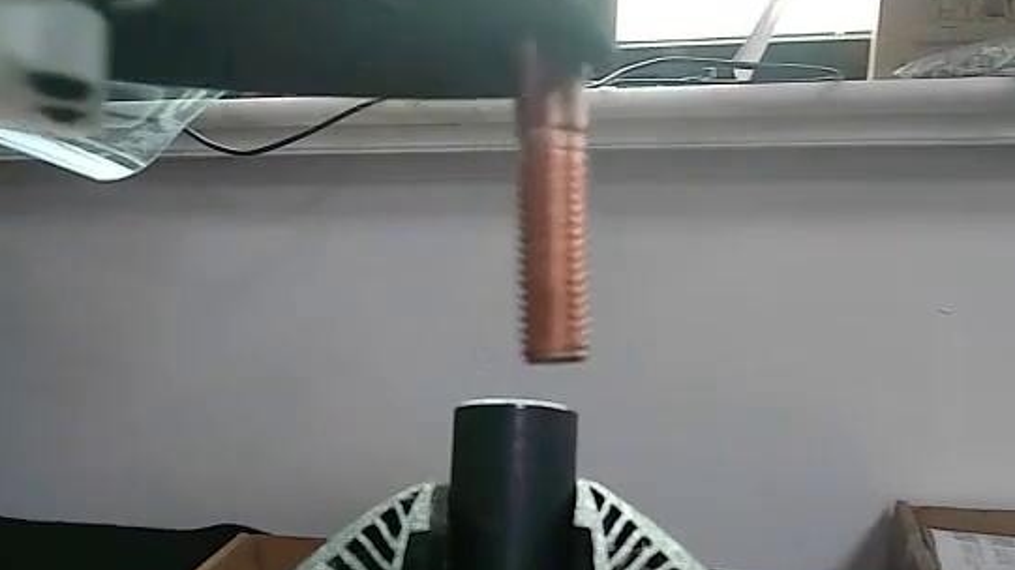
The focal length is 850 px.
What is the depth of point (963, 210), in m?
0.43
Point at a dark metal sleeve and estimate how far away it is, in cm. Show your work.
Position in the image: (513, 447)
Edges: (449, 528), (571, 533)
Size in the image = √((571 - 449)² + (533 - 528)²) = 122 px
Physical size ≈ 1.8 cm
Depth = focal length · physical size / size in the image = 850 · 1.8 / 122 = 12.5 cm
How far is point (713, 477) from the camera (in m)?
0.50
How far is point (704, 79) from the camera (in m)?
0.44
